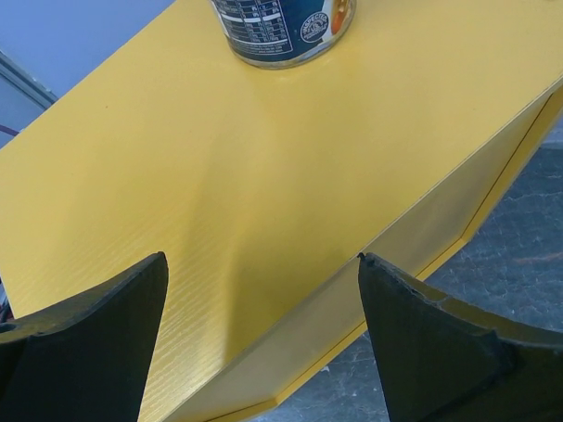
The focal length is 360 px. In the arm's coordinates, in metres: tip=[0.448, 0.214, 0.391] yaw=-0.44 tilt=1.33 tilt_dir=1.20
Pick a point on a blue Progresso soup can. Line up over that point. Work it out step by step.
Blue Progresso soup can: at (271, 32)
Going straight down, the gripper lands at: (278, 281)
Gap right in the image ≈ 0.008 m
Gap up in the image ≈ 0.126 m
Image right, in the arm's axes = (cos(yaw), sin(yaw)) = (cos(-0.44), sin(-0.44)) = (0.905, -0.426)
Image up, in the arm's axes = (-sin(yaw), cos(yaw)) = (0.426, 0.905)
Move = gap right × image right + gap up × image up = 0.008 × (0.905, -0.426) + 0.126 × (0.426, 0.905) = (0.061, 0.111) m
Goal = tip + move = (0.448, 0.214) + (0.061, 0.111) = (0.509, 0.325) m
Distance to move = √(0.061² + 0.111²) = 0.127 m
Lined up already (within 0.02 m)? 0.127 ≥ 0.02, so no
